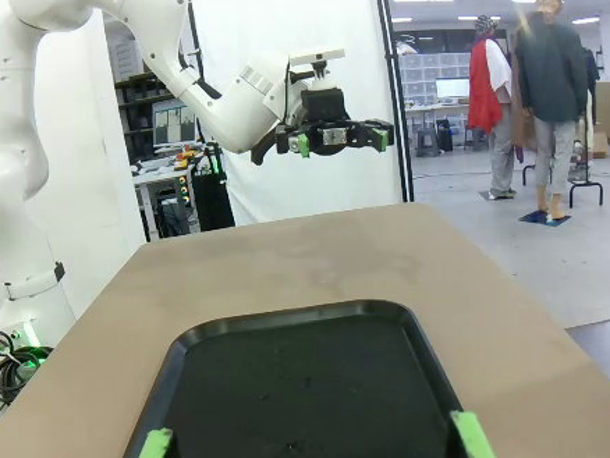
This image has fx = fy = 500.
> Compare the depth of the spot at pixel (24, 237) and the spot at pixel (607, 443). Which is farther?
the spot at pixel (24, 237)
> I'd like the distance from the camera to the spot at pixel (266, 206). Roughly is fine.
8 feet
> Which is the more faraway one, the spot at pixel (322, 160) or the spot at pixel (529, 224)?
the spot at pixel (529, 224)
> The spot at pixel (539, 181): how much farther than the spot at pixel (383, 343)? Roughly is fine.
11 feet
